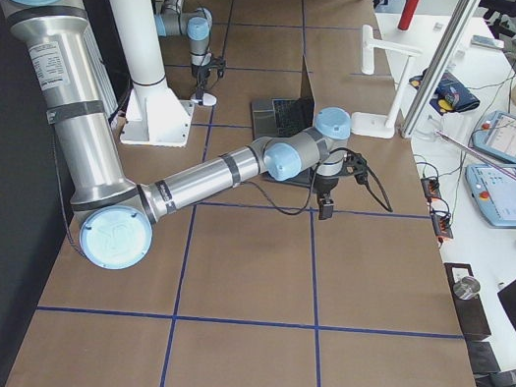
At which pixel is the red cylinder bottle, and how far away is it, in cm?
(412, 1), 200.6 cm
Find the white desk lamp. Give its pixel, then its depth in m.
(364, 125), 1.450 m
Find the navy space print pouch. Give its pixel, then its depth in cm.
(448, 96), 172.8 cm
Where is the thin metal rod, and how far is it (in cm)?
(478, 153), 151.5 cm
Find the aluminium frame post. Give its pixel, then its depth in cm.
(462, 20), 105.4 cm
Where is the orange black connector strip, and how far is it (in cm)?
(442, 223), 128.4 cm
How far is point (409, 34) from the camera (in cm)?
208.2
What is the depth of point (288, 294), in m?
1.063
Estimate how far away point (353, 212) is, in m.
1.235
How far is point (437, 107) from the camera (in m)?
1.711
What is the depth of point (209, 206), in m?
1.246
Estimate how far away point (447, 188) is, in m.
1.426
